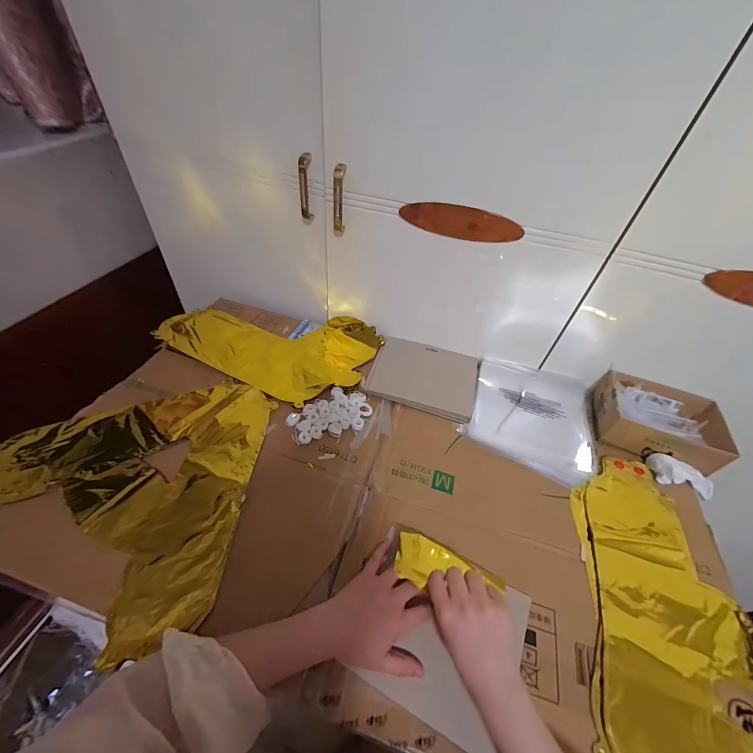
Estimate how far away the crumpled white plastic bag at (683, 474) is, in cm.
56.5
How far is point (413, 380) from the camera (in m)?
0.65
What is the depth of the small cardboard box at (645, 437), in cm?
60.9
